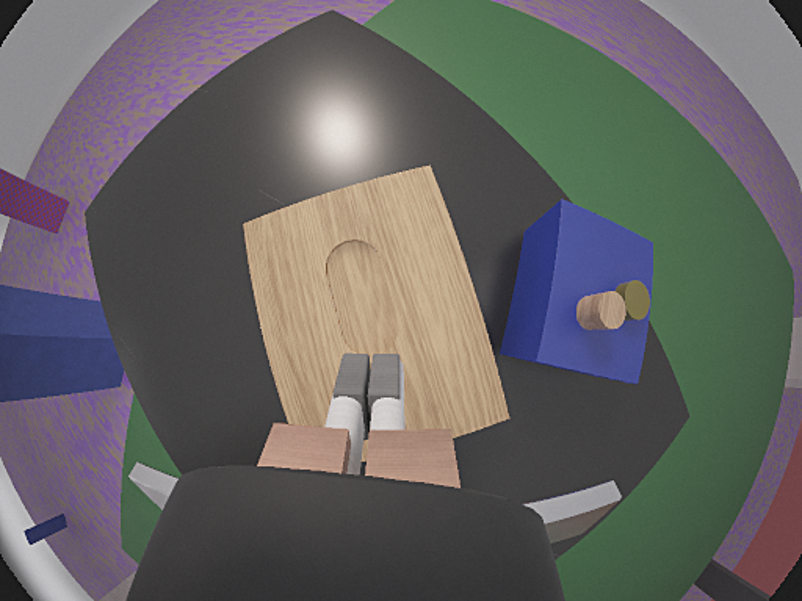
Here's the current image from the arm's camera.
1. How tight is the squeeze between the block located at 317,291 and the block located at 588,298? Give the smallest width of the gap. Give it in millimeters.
15
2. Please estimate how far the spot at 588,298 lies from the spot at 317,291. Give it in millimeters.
152
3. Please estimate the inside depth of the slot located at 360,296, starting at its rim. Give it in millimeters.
4
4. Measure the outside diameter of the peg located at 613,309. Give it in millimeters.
19
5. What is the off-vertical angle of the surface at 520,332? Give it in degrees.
0
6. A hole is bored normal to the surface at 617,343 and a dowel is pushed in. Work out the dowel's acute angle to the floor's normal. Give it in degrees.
0
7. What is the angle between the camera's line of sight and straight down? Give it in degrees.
6
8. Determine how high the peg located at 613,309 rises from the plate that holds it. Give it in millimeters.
22
